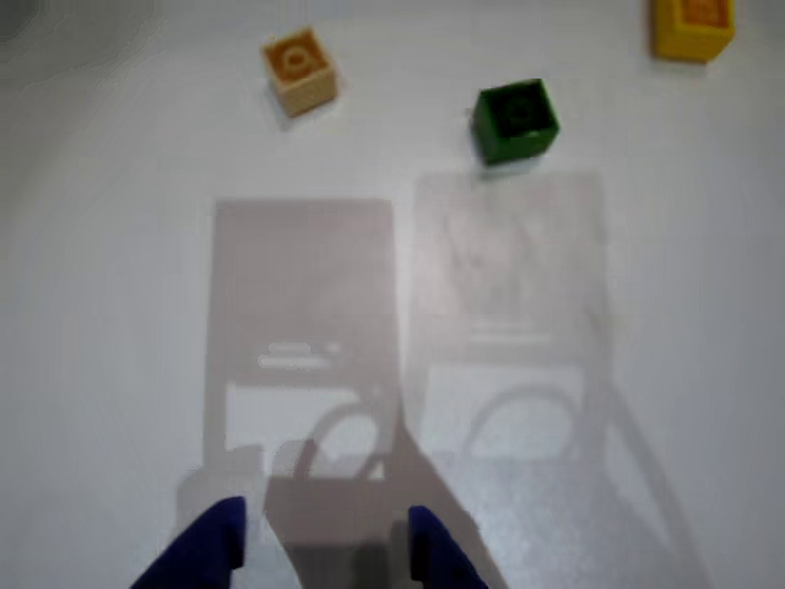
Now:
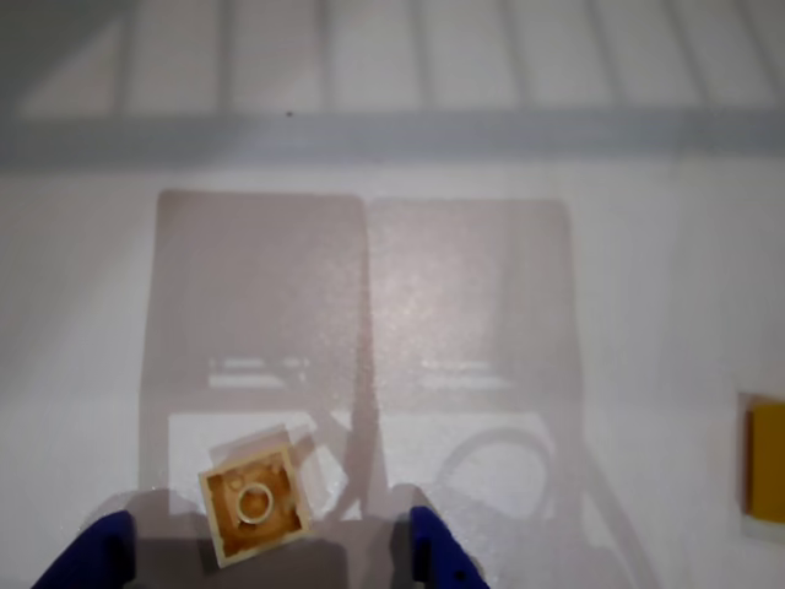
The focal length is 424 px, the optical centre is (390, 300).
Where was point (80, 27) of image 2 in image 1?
out of view
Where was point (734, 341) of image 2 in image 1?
out of view
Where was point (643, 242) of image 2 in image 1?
out of view
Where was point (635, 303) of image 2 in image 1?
out of view
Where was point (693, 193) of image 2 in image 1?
out of view
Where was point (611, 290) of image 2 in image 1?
out of view
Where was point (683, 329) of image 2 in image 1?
out of view
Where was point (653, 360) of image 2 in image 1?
out of view
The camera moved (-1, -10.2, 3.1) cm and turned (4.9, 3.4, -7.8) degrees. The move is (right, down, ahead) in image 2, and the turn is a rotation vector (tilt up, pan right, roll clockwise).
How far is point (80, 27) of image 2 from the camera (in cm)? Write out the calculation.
Same point in image 1: out of view, so can't triangulate
Depth: about 14.1 cm
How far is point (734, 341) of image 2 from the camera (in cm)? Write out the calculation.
Same point in image 1: out of view, so can't triangulate
Depth: about 11.9 cm
